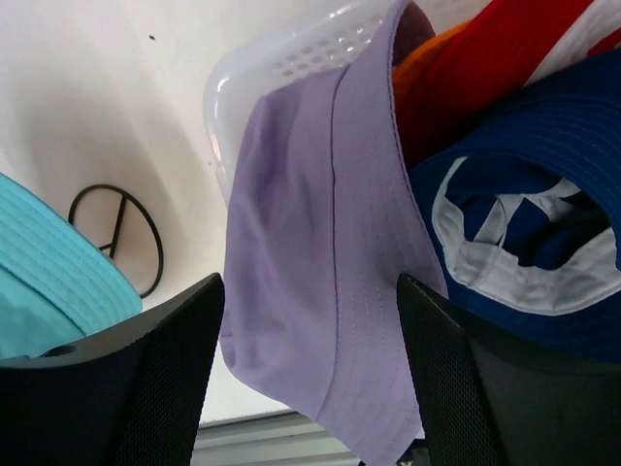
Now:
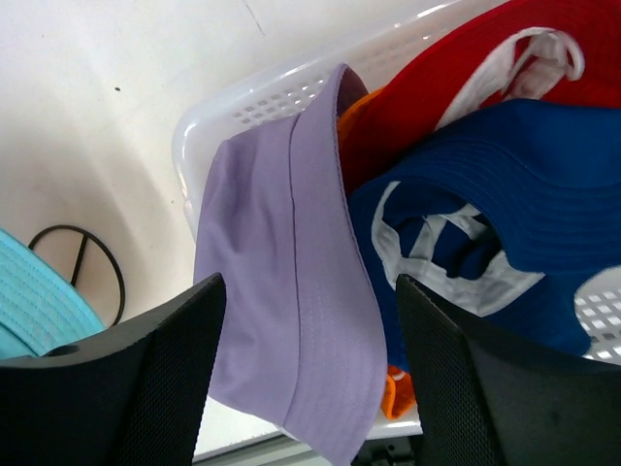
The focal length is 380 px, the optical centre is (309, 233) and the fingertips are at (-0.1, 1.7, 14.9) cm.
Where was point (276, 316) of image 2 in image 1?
[310, 306]
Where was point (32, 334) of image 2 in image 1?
[66, 300]
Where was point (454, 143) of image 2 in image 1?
[553, 102]
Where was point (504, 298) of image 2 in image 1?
[589, 296]
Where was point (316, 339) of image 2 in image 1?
[358, 335]
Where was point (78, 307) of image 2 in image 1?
[110, 275]
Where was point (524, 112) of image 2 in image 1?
out of view
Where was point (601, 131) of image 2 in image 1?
out of view
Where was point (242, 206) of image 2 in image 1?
[276, 176]
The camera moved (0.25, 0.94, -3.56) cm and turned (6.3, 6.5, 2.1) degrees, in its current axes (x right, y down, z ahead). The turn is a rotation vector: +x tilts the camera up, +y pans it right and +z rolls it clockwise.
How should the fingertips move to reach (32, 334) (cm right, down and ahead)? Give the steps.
Match in image 1: (66, 300)
Lens distortion: small
With the camera's turn undone = (66, 300) rotated by (-6.3, -6.5, -2.1) degrees = (-4, 363)
Parallax in x = -4 - 32 = -36 px
Pixels from centre = -4 - 309 = -313 px
Depth = (focal length × move right - pixels from centre × move ahead) / parallax = (380 × 0.25 - (-313) × (-3.56)) / (-36) = (95 - 1114.28) / (-36) = -1019.28 / (-36) = 28.3 cm
Right of the camera ≈ -20.7 cm
Down from the camera ≈ 7.7 cm
Offset = (right, down, depth) - fingertips = (-20.7, 7.7, 28.3) - (-0.1, 1.7, 14.9) = (-20.6, 6.0, 13.4) cm
Would closing now pinch that exact spot? no
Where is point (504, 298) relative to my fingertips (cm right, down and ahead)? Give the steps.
Match in image 1: (589, 296)
Lens distortion: too large to triangulate
Depth by eye ≈ 26.4 cm
Right of the camera ≈ 13.8 cm
Down from the camera ≈ 4.6 cm
Offset = (right, down, depth) - fingertips = (13.8, 4.6, 26.4) - (-0.1, 1.7, 14.9) = (13.9, 2.9, 11.5) cm
Would closing now pinch that exact spot? no
